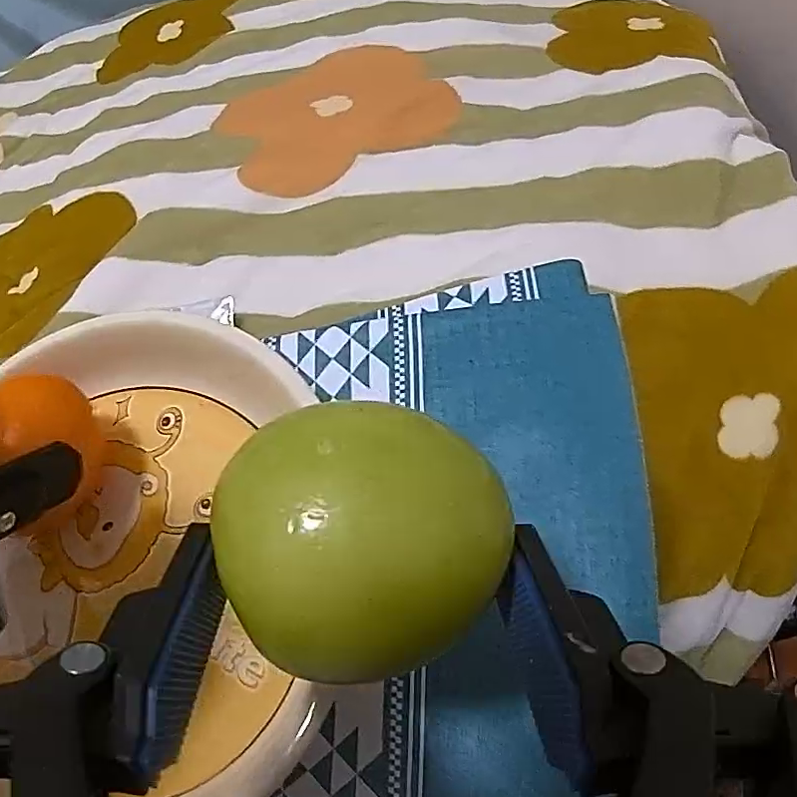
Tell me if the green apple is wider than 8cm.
no

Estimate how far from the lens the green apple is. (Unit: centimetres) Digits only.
8.7

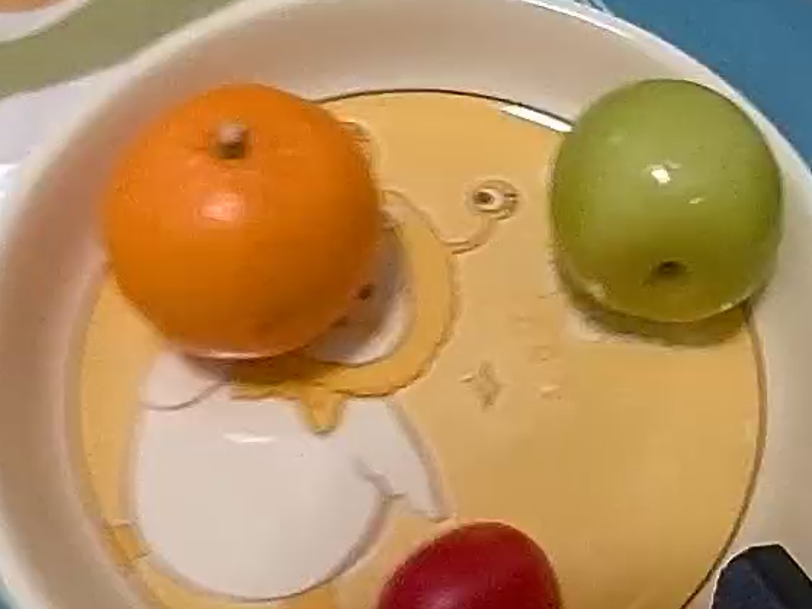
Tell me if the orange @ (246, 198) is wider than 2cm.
yes

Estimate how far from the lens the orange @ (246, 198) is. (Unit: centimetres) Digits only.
17.2

